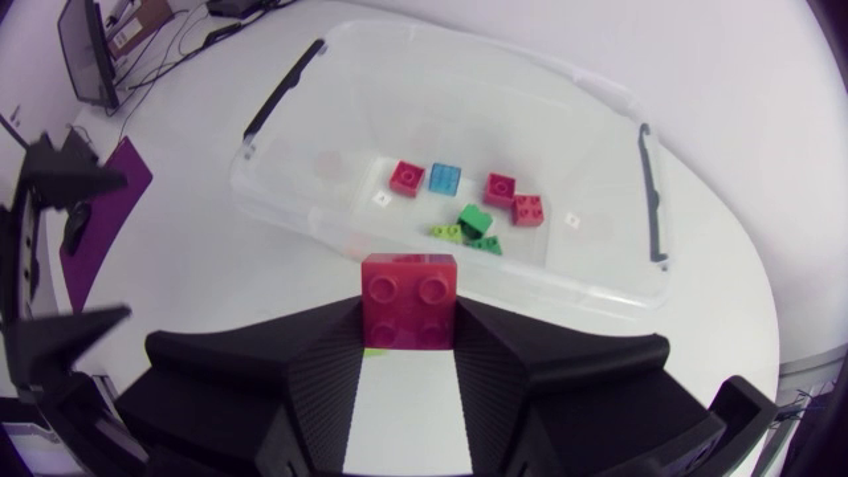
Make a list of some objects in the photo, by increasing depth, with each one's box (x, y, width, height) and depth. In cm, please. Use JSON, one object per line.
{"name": "lime green toy brick", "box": [457, 204, 36, 36], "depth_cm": 29.9}
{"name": "lime green toy brick", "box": [468, 236, 34, 20], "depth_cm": 30.4}
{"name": "lime green toy brick", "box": [431, 225, 31, 19], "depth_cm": 30.6}
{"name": "clear plastic container", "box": [232, 21, 438, 285], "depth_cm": 32.2}
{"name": "blue toy brick", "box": [428, 163, 33, 33], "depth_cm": 32.6}

